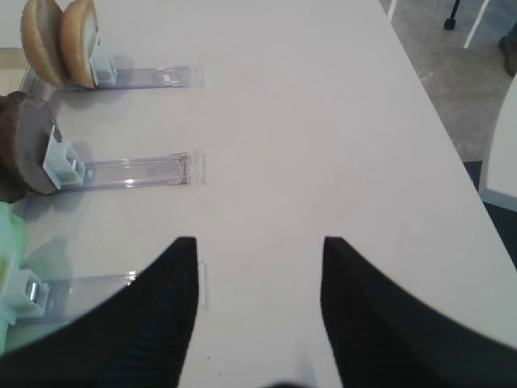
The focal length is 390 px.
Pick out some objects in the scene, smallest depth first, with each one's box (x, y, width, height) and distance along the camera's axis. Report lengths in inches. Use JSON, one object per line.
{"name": "white plastic block", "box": [0, 260, 48, 65], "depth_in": 11.4}
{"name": "clear plastic rail", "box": [15, 260, 193, 67], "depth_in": 12.7}
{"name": "white plastic block", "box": [43, 128, 43, 62], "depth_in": 14.3}
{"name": "toy burger bun", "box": [21, 0, 48, 86], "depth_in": 15.2}
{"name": "toy burger bun", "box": [60, 0, 39, 88], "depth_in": 15.9}
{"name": "clear plastic rail", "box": [61, 151, 144, 41], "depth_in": 16.0}
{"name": "white plastic block", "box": [90, 32, 27, 53], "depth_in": 17.9}
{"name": "clear plastic rail", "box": [65, 66, 138, 25], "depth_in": 19.5}

